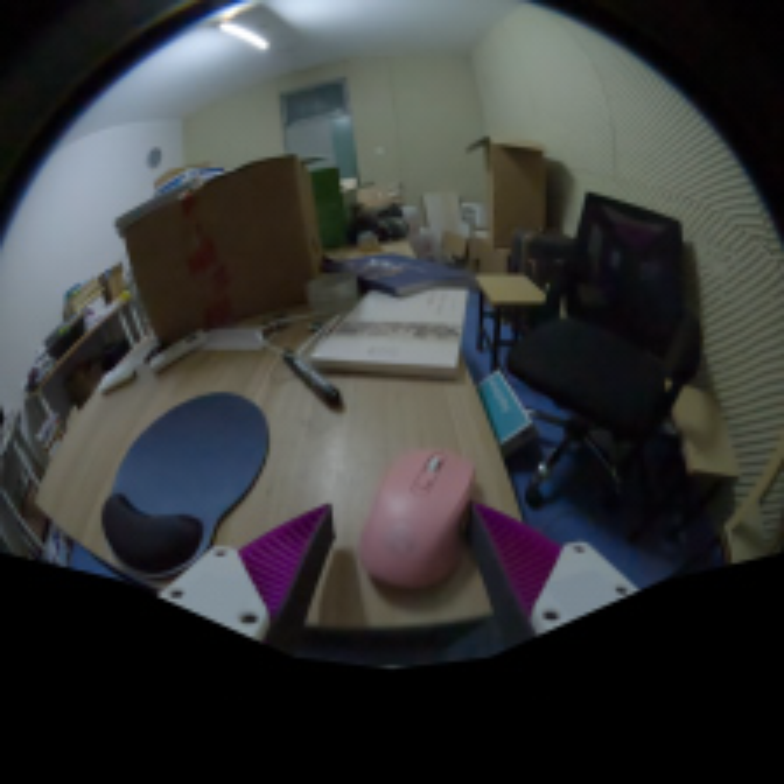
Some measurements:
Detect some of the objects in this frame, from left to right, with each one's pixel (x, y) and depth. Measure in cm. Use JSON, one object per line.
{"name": "dark blue mouse pad", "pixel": [173, 488], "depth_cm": 23.3}
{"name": "brown cardboard box", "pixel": [246, 243], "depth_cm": 48.4}
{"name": "black pen", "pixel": [302, 369], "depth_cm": 35.4}
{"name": "green box", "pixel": [330, 204], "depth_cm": 90.6}
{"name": "pink computer mouse", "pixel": [411, 530], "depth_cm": 14.8}
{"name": "white book", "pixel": [421, 334], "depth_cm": 38.4}
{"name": "brown cardboard box", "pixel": [453, 246], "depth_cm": 257.2}
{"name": "brown cardboard box", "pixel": [481, 253], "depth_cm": 218.2}
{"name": "wooden stool", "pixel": [505, 292], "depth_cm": 131.1}
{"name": "teal box", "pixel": [512, 428], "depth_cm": 102.4}
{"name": "brown cardboard box", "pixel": [516, 169], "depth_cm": 145.4}
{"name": "black office chair", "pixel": [624, 344], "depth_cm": 82.6}

